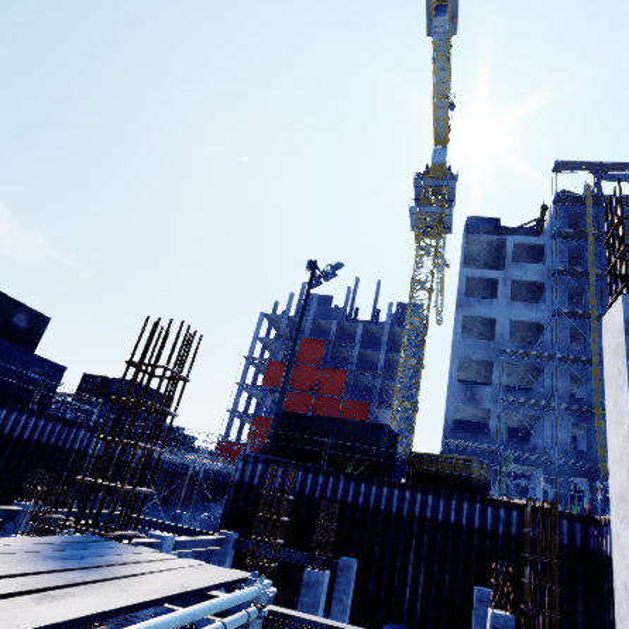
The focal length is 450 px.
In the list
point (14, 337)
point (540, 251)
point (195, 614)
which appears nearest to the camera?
point (195, 614)

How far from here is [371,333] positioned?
229 ft

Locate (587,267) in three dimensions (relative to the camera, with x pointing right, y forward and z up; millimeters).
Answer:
(24493, 37854, 4216)

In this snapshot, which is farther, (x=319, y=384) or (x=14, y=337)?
(x=319, y=384)

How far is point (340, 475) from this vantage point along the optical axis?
20.5 metres

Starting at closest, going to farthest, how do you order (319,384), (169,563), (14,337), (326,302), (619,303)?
(169,563), (619,303), (14,337), (319,384), (326,302)

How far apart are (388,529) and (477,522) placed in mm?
3772

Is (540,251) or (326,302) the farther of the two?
(326,302)

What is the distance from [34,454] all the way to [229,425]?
4552 centimetres

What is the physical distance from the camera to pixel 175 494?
130 ft

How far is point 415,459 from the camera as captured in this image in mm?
22606

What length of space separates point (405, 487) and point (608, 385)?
1730 cm

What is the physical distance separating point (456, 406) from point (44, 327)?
3090 cm

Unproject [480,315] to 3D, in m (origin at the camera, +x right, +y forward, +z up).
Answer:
(14.79, 38.55, -0.06)

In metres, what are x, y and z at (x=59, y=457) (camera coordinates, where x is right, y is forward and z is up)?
(-11.79, 22.84, -6.71)

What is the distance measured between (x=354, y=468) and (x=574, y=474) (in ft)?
66.6

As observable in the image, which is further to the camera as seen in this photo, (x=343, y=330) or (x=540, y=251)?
(x=343, y=330)

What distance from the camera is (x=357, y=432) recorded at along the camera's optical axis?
22637mm

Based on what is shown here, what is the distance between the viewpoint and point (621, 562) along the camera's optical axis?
3.53m

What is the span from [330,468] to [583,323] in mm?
27084

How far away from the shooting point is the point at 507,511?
18562 millimetres

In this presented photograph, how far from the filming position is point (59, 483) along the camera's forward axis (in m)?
22.9

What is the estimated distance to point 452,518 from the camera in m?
18.9
